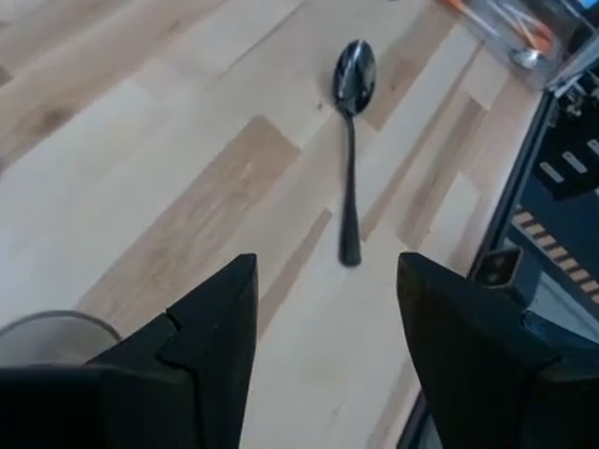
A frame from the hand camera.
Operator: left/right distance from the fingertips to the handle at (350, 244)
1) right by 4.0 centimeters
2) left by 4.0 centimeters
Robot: 1) right by 4.0 centimeters
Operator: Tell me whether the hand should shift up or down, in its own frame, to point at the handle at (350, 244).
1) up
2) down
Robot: 2) down
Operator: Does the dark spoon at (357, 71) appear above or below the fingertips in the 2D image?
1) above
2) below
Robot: 1) above
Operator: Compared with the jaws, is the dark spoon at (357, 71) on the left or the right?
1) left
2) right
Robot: 2) right
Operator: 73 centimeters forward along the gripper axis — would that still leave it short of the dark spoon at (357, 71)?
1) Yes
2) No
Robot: 2) No
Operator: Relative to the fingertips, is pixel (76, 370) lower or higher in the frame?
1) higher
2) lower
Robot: 2) lower
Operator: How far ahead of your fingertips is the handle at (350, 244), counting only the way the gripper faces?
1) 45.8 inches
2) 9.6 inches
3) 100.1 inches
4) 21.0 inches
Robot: 2) 9.6 inches
